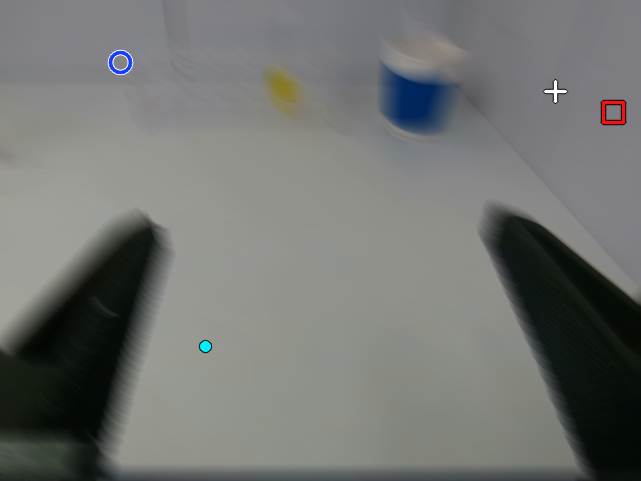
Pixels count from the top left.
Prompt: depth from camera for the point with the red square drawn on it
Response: That's 35.1 centimetres.

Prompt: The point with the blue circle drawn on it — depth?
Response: The depth is 63.2 centimetres.

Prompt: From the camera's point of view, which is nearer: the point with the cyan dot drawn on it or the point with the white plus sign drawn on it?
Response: The point with the cyan dot drawn on it is closer to the camera.

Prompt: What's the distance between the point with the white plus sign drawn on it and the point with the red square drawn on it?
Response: It's about 8.3 centimetres.

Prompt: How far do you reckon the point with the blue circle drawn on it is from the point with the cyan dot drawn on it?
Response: It comes to 54.8 centimetres.

